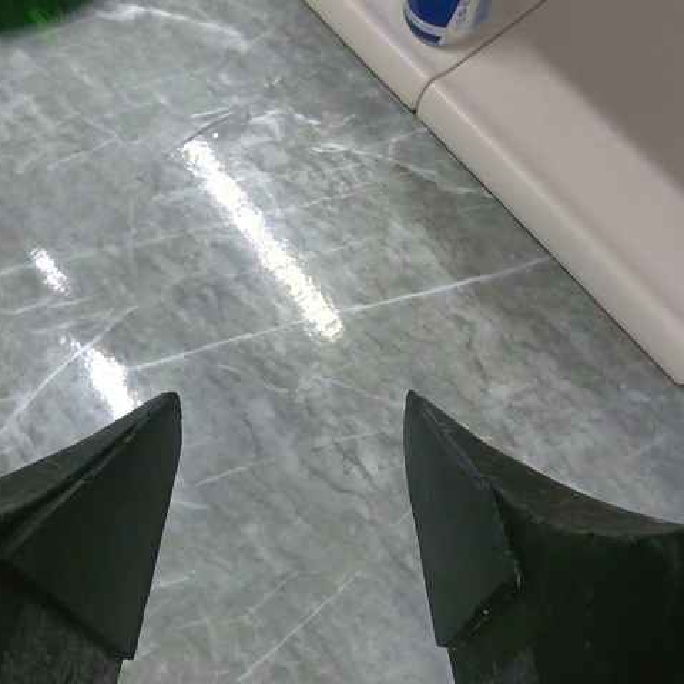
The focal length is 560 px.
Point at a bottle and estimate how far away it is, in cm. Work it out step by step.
Location: (448, 27)
Edges: (408, 22), (482, 22)
Apparent size = 482 − 408 = 74 px
True size ≈ 4.4 cm
Distance from the camera = focal length × true size ÷ apparent size = 560 × 4.4 ÷ 74 = 33.3 cm
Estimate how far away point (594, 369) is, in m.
0.33
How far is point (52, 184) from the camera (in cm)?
37.3
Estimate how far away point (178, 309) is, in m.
0.35
